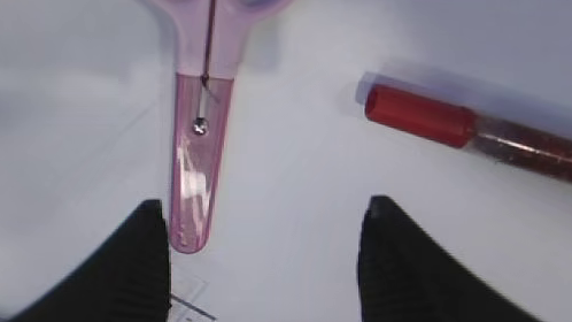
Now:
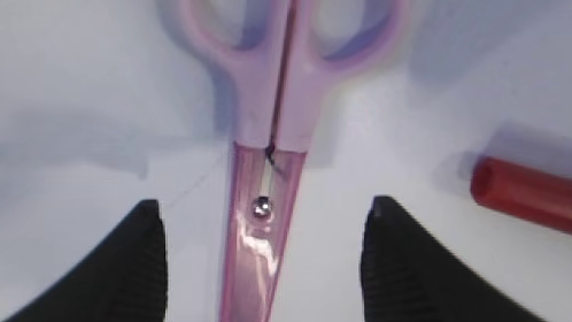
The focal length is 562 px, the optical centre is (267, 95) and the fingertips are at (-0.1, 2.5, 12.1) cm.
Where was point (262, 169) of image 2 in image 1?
[199, 94]
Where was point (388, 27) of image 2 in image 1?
out of view
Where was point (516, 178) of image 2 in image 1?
[398, 101]
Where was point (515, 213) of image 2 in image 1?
[397, 127]
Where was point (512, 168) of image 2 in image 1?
[395, 93]
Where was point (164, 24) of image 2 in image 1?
out of view
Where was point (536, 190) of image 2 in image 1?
[412, 107]
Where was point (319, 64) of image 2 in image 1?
[240, 9]
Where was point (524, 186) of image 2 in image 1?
[402, 104]
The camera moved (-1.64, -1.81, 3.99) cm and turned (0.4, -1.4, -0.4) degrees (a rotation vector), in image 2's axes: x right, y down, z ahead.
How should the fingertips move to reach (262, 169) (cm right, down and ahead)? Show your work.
In image 1: (199, 94)
Lens distortion: small
Corrected for the turn = (199, 94) rotated by (-0.4, 1.4, 0.4) degrees = (213, 97)
Parallax in y = 97 - 169 = -72 px
Pixels from centre = 97 - 95 = 2 px
Depth = (focal length * move down - pixels from centre * move ahead) / parallax = (562 * (-1.81) - 2 * 3.99) / (-72) = (-1017.22 - 7.98) / (-72) = -1025.2 / (-72) = 14.2 cm
Right of the camera = (x - centre x) * depth / focal length = (262 - 267) * 14.2 / 562 = -0.1 cm
Down from the camera = (y - centre y) * depth / focal length = (169 - 95) * 14.2 / 562 = 1.9 cm
From the fingertips = (right, down, depth) - fingertips = (-0.1, 1.9, 14.2) - (-0.1, 2.5, 12.1) = (0.0, -0.6, 2.1) cm
Between the fingers? no
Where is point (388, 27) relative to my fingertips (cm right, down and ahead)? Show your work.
In image 1: out of view, so can't triangulate
Estimated depth: about 13.3 cm
Right of the camera = (x - centre x) * depth / focal length = (388 - 267) * 13.3 / 562 = 2.9 cm
Down from the camera = (y - centre y) * depth / focal length = (27 - 95) * 13.3 / 562 = -1.6 cm
From the fingertips = (right, down, depth) - fingertips = (2.9, -1.6, 13.3) - (-0.1, 2.5, 12.1) = (3.0, -4.1, 1.2) cm
Between the fingers? no
